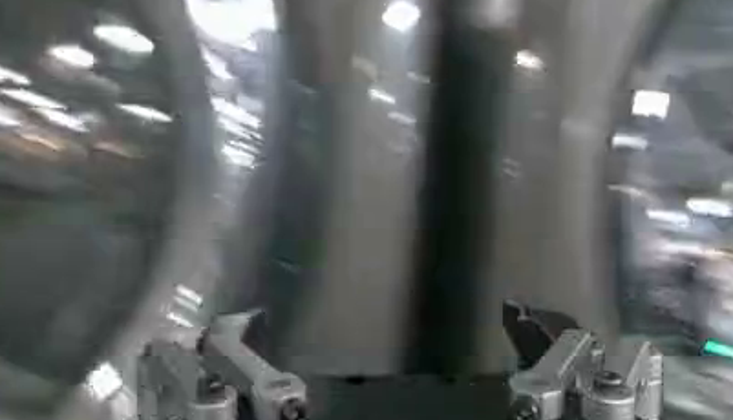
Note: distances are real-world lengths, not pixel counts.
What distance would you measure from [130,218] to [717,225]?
1.364 feet

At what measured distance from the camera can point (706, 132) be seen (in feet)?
1.208

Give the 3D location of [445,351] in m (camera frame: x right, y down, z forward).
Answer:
(0.053, 0.096, 0.419)

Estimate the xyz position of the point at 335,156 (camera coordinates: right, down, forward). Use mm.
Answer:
(-23, -39, 435)

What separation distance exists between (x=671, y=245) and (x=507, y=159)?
11.3cm

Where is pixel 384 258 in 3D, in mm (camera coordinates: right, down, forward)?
(13, 34, 430)

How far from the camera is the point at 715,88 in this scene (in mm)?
365

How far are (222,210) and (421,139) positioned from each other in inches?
6.17

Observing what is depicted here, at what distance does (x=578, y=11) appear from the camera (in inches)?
14.58

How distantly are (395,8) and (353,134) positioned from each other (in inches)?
3.75

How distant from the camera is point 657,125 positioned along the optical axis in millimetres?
374

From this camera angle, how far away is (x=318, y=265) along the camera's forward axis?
43.9cm

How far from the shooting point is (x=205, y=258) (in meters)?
0.456

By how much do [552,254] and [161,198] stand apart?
0.293 meters

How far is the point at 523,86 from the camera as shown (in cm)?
38.3

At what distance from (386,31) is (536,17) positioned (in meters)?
0.106

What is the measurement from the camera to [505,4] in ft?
1.279

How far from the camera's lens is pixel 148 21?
0.470 metres
